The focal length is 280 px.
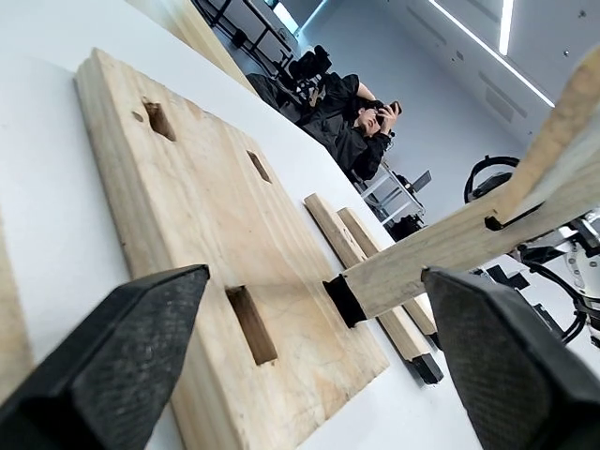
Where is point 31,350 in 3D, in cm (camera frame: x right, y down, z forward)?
(-8.9, 3.4, 9.0)

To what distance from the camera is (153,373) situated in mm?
66

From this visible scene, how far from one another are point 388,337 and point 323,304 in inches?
6.24

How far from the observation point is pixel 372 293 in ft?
0.71

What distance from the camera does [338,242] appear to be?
1.130 ft

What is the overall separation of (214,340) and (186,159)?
0.12 m

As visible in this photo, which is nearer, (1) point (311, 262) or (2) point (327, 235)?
(1) point (311, 262)

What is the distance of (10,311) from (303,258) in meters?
0.16

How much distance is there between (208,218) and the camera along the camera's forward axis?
154 mm

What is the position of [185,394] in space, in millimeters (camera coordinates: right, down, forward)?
(-46, 56, 106)

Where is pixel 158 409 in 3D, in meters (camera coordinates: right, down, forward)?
(-0.036, 0.040, 0.069)

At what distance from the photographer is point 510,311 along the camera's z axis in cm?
6.0

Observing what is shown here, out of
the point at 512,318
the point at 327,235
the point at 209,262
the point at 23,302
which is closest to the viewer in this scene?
the point at 512,318

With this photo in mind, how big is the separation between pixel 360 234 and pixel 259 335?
1.009 feet

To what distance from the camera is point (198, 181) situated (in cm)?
16.9

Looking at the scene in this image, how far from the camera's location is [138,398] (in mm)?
60

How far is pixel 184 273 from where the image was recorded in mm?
80

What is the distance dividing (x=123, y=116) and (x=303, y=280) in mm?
140

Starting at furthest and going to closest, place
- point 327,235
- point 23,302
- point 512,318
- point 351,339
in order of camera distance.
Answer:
point 327,235, point 351,339, point 23,302, point 512,318

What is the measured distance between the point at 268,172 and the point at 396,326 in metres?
0.22

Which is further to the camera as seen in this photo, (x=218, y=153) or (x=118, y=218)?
(x=218, y=153)

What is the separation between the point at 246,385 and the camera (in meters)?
0.11

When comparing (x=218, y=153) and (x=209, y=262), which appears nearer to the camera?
(x=209, y=262)
